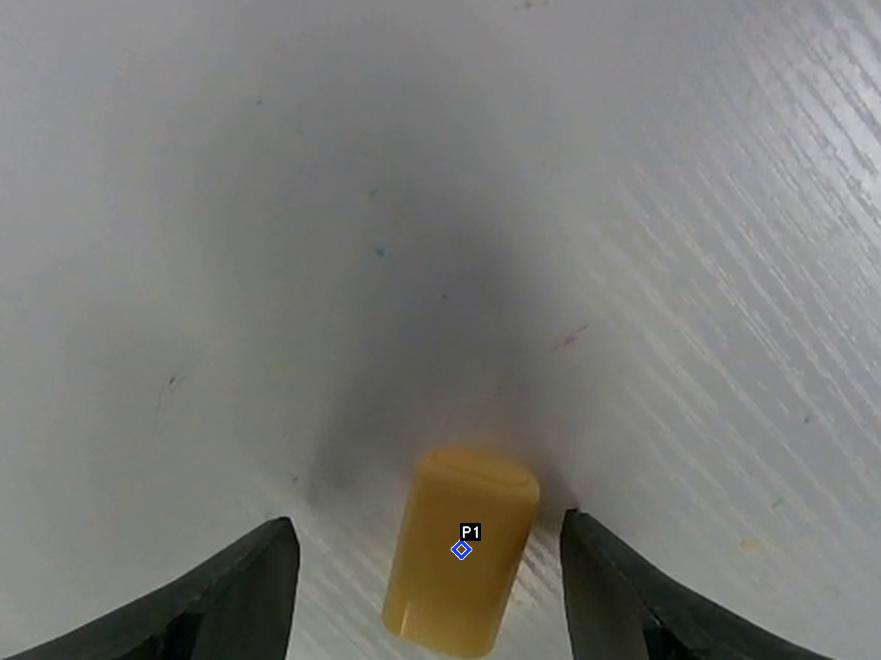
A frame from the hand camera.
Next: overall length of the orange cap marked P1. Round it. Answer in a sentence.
The estimated length of the orange cap marked P1 is 4 cm.
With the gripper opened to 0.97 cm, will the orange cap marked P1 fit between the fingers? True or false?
false
